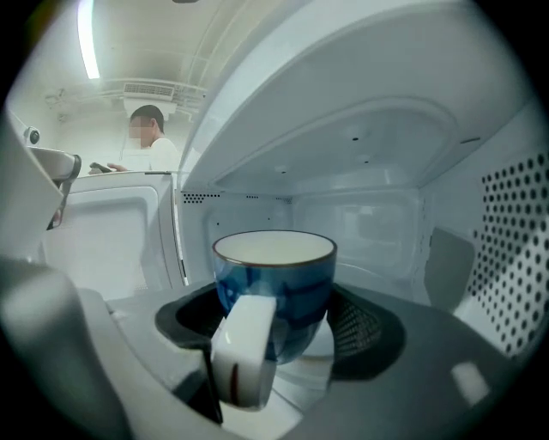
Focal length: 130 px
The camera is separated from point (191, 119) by 202.5 centimeters.
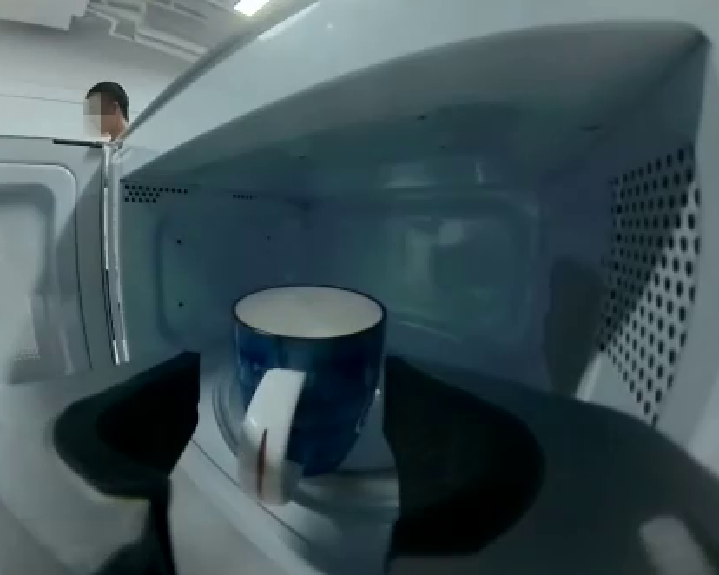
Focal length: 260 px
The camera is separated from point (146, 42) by 127.0 centimeters.
